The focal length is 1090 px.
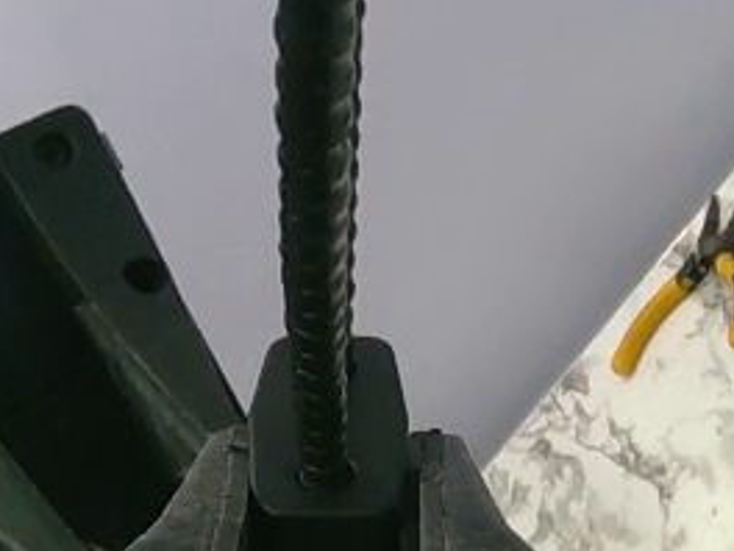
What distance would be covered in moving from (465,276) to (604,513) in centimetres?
22.5

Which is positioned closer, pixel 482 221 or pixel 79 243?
pixel 79 243

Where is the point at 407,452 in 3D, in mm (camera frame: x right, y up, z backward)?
(5, -21, -127)

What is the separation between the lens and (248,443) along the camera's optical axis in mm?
129

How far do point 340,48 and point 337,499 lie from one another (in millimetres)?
52

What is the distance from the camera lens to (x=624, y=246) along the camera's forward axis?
836 millimetres

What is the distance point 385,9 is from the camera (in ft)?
2.48

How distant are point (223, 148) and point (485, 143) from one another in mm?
188

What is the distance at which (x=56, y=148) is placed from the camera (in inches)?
8.58

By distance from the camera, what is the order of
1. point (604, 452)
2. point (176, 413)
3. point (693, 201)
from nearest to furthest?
point (176, 413) < point (604, 452) < point (693, 201)

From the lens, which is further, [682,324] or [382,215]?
[382,215]

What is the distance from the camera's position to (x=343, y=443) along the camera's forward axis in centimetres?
12.0

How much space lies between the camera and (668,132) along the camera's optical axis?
32.06 inches

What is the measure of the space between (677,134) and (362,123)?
0.24 metres

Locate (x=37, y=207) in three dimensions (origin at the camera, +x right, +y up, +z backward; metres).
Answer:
(-0.062, 0.013, -0.209)

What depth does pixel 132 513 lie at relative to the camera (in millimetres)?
222

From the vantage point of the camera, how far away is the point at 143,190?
0.76m

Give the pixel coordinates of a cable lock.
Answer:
(329,538)
